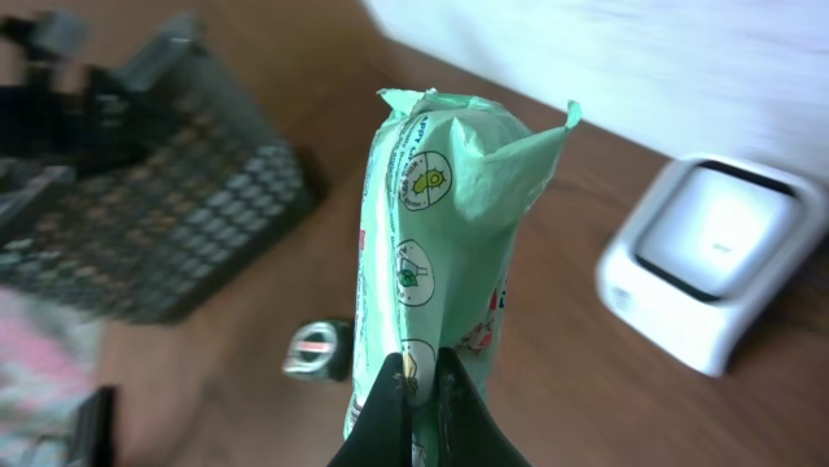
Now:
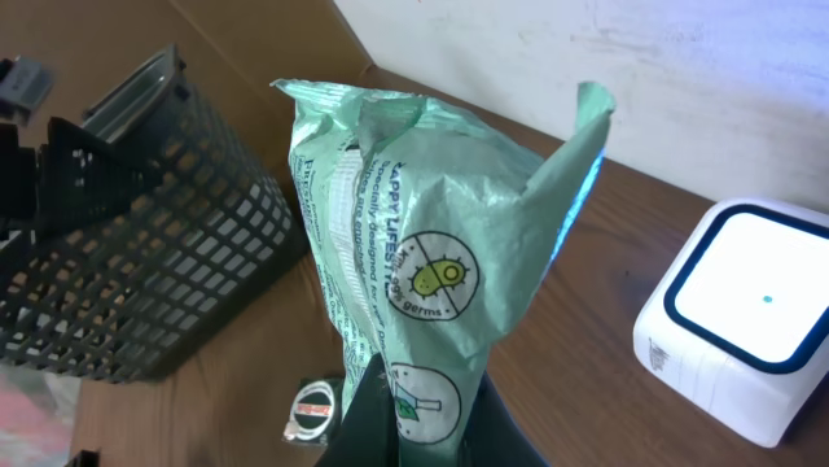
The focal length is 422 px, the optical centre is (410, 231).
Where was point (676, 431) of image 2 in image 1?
[635, 365]
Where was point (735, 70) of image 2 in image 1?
[705, 37]
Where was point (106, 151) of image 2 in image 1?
[139, 98]
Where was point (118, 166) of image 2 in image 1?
[145, 112]
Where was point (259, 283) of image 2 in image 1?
[267, 238]
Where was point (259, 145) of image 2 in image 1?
[272, 112]
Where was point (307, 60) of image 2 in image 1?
[321, 30]
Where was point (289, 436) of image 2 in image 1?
[288, 370]
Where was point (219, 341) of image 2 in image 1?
[229, 291]
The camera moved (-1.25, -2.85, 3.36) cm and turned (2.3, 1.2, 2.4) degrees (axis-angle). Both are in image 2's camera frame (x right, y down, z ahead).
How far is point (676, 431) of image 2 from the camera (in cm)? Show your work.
Same point in image 1: (635, 365)
Lens distortion: small
With the camera's turn undone = (635, 365) rotated by (-2.3, -1.2, -2.4) degrees = (632, 373)
Parallax in y = 373 - 431 = -58 px
Pixels from centre = 373 - 231 = 142 px
Depth = (focal length × move down - pixels from centre × move ahead) / parallax = (422 × (-2.85) - 142 × 3.36) / (-58) = (-1202.7 - 477.12) / (-58) = -1679.82 / (-58) = 29.0 cm
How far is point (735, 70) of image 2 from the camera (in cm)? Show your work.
Same point in image 1: (705, 37)
Lens distortion: small
With the camera's turn undone = (705, 37) rotated by (-2.3, -1.2, -2.4) degrees = (679, 48)
Parallax in x = 679 - 735 = -56 px
Pixels from centre = 679 - 410 = 269 px
Depth = (focal length × move right - pixels from centre × move ahead) / parallax = (422 × (-1.25) - 269 × 3.36) / (-56) = (-527.5 - 903.84) / (-56) = -1431.34 / (-56) = 25.6 cm
